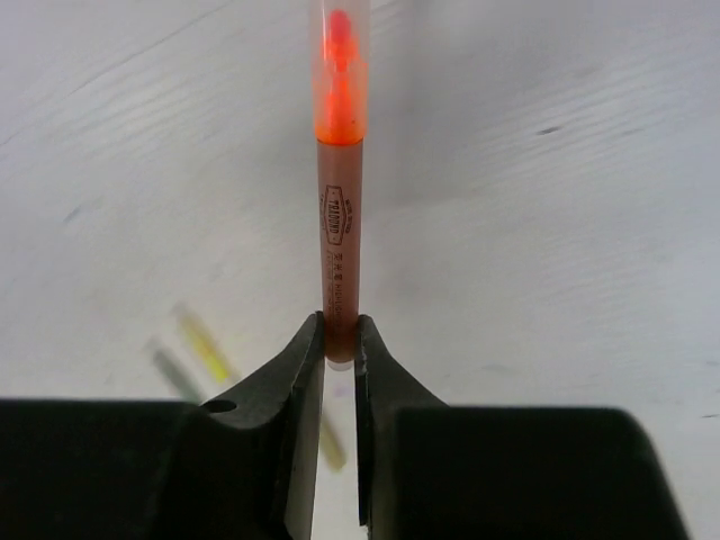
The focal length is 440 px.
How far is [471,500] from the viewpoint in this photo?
3.0cm

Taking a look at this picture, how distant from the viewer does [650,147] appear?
0.502 feet

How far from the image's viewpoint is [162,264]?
0.737 feet

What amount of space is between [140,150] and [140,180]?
0.049 ft

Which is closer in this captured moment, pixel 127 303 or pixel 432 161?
pixel 432 161

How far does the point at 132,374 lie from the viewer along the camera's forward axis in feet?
0.93

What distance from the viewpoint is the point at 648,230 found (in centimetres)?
17.0

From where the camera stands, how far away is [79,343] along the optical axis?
27.5 centimetres

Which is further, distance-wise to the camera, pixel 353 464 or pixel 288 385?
pixel 353 464

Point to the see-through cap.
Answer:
(338, 66)

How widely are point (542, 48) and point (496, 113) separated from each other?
24 mm

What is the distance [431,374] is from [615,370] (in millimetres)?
90

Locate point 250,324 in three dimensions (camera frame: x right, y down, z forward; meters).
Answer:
(-0.059, 0.026, 0.238)

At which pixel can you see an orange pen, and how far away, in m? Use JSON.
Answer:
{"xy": [338, 224], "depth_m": 0.112}

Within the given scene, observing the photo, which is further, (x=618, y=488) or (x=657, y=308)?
(x=657, y=308)

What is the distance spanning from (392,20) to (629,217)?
0.12m

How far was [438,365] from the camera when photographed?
23.1 centimetres

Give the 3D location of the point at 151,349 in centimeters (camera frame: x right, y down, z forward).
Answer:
(-12.7, 4.4, 26.6)

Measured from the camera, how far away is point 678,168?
15.5cm
